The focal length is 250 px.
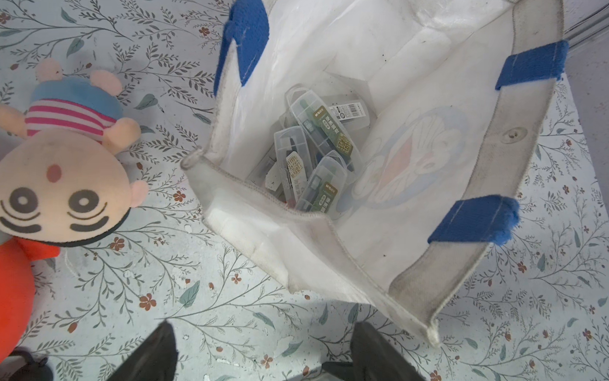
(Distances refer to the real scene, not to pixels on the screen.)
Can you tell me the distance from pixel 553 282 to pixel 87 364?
0.707 m

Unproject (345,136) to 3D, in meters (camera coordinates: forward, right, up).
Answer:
(0.356, 0.054, 0.070)

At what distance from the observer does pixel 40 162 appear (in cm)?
18.7

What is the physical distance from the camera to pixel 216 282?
0.299 metres

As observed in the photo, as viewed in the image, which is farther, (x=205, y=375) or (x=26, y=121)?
(x=205, y=375)

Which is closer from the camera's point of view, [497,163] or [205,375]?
[497,163]

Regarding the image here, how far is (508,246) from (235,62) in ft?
1.741

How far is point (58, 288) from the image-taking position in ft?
0.789

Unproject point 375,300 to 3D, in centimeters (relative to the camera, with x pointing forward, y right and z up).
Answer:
(13.9, 3.7, -5.6)

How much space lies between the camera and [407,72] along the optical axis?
33.8cm

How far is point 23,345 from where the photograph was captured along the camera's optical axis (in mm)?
221

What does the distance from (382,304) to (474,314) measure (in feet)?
1.248

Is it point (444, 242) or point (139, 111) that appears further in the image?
point (139, 111)

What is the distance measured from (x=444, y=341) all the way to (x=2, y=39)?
2.388 feet

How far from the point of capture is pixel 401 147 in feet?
0.957

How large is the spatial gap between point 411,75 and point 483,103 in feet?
0.414

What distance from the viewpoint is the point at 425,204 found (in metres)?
0.211

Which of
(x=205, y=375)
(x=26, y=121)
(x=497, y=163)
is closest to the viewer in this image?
(x=497, y=163)

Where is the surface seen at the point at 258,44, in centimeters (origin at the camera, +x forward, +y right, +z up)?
(15.4, -3.0, 8.6)

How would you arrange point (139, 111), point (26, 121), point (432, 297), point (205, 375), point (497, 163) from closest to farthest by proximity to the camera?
point (432, 297), point (497, 163), point (26, 121), point (205, 375), point (139, 111)

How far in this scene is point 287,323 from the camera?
318mm

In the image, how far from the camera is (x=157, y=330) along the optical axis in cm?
7.9

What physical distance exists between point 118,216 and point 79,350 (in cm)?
15.6
